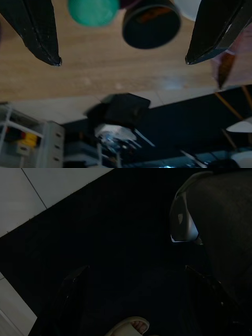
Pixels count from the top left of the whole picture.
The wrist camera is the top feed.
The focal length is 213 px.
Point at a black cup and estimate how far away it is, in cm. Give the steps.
Pixel: (152, 21)
Opposite edges: (131, 45), (170, 1)
Size in the image = √((170 − 131)² + (45 − 1)²) = 59 px
Real size ≈ 9.5 cm
Depth = focal length × real size ÷ size in the image = 213 × 9.5 ÷ 59 = 34.3 cm
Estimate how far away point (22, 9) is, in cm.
6.9
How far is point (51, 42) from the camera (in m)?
0.099
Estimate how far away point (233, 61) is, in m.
0.308
